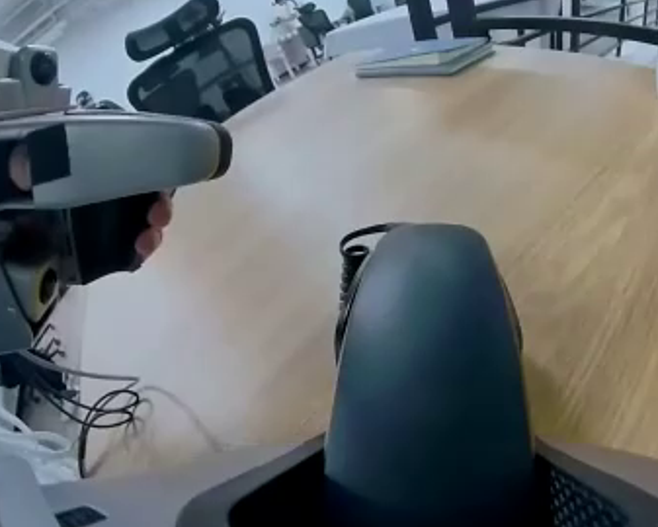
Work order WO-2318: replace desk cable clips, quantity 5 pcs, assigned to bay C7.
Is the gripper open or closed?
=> It's not clear from this view whether the gripper is open or closed.
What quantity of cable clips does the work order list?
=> The work order lists 5 pcs.
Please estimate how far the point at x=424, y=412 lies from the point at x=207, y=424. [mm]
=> 159mm
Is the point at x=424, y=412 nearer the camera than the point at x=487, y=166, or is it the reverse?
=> the point at x=424, y=412
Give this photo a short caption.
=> Wrist-camera view over a wooden desk in an office
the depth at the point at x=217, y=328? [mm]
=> 225mm
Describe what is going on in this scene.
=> A camera looks out over a light wood-grain desk in a bright office, with a dark, rounded object in the foreground. At the left, a hand holds a grey and black device, with loose black cables below it. A flat stack of what look like books or folders lies at the far side of the desk, and a black mesh office chair stands beyond it.
